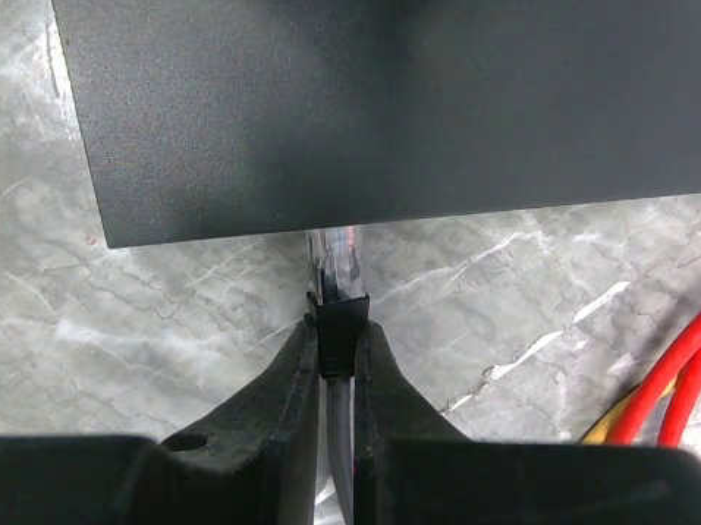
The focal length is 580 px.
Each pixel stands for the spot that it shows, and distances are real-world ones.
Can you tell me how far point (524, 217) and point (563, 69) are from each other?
0.149 ft

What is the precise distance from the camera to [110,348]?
14.7 cm

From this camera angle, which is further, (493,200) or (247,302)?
(247,302)

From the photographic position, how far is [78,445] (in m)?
0.034

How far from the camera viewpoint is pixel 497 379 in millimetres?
164

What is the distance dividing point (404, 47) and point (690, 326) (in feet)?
0.352

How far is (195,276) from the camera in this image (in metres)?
0.142

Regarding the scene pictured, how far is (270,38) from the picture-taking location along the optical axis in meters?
0.101

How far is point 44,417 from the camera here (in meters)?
0.152

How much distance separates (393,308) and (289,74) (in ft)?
0.230

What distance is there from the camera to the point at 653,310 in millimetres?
162

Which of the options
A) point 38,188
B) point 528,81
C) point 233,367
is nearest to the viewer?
point 528,81

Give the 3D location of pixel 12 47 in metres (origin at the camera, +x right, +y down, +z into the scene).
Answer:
(-0.070, -0.045, 0.120)

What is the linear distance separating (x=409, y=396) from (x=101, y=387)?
0.095 m

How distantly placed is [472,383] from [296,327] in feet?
0.189

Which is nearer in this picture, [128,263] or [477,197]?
[477,197]

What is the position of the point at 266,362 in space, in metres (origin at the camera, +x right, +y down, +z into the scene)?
(-0.022, 0.027, 0.153)

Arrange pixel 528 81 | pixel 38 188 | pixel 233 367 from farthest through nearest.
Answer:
pixel 233 367 → pixel 38 188 → pixel 528 81

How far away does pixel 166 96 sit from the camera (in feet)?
0.336

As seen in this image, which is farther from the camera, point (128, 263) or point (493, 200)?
point (128, 263)

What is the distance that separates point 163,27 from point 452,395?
119 millimetres

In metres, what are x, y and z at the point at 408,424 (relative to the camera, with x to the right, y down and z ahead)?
(0.008, 0.023, 0.081)

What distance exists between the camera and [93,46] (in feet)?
0.323
